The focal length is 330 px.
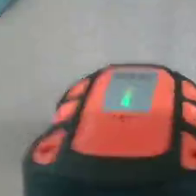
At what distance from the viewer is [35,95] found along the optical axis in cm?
20.1

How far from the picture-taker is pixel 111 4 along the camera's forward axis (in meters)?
0.19

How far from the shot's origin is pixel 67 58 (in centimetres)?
19.8

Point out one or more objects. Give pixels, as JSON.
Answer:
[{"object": "barcode scanner", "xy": [121, 161]}]

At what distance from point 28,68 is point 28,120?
0.03 metres

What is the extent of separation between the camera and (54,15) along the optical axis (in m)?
0.20

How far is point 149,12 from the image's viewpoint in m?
0.19

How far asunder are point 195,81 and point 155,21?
0.132 ft

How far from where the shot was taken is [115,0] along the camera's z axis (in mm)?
192

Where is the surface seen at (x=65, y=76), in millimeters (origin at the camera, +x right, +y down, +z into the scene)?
(-18, -12, 198)

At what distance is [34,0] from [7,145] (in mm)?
84

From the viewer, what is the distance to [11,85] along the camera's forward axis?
20.4 cm

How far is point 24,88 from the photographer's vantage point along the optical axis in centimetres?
20.3

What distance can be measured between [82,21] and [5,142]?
0.08m

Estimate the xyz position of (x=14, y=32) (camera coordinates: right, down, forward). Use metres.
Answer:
(-0.046, -0.036, 0.204)
